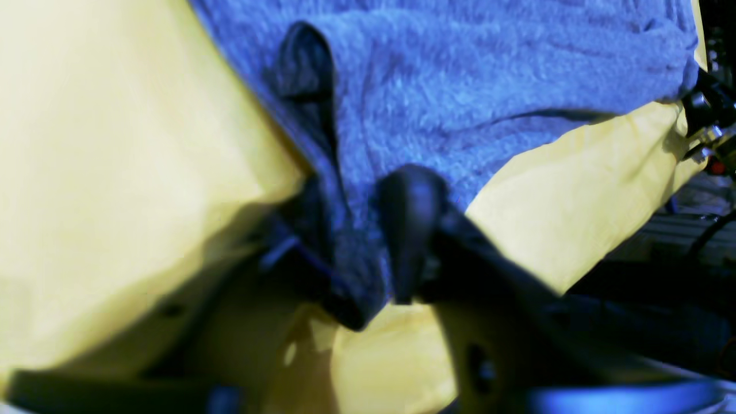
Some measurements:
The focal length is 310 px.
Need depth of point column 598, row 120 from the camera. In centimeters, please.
24.6 cm or so.

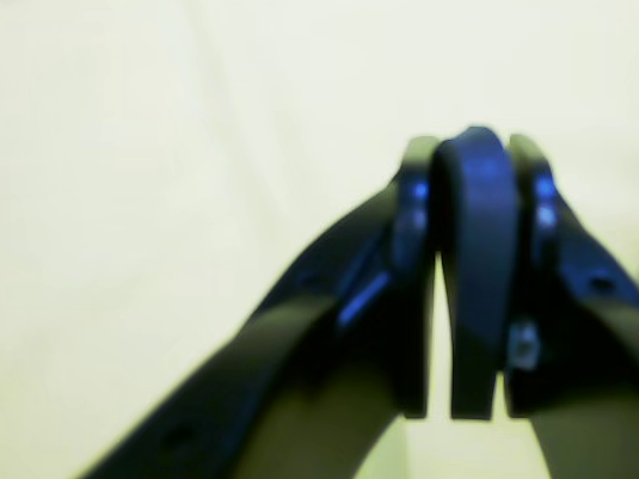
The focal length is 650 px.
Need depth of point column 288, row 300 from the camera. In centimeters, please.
8.6 cm or so.

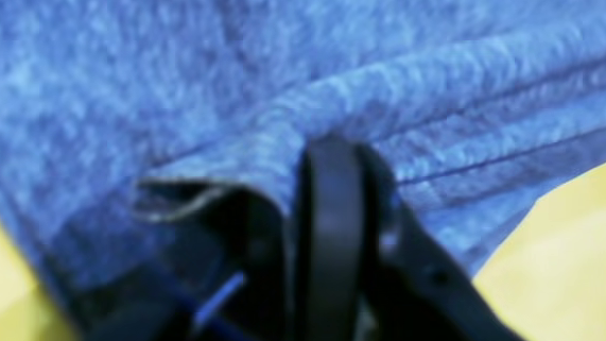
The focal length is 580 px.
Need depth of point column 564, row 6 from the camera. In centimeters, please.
22.7 cm or so.

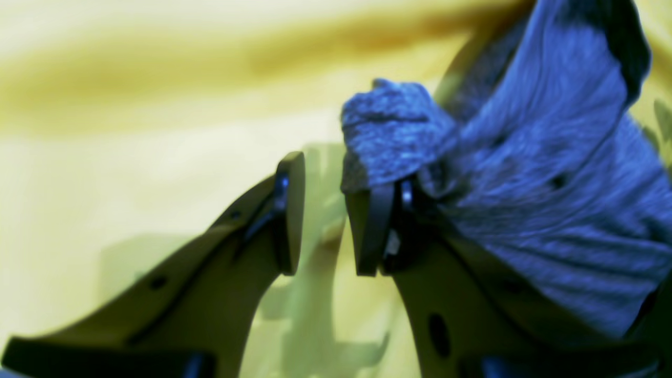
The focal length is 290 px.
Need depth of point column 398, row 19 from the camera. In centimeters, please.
16.1 cm or so.

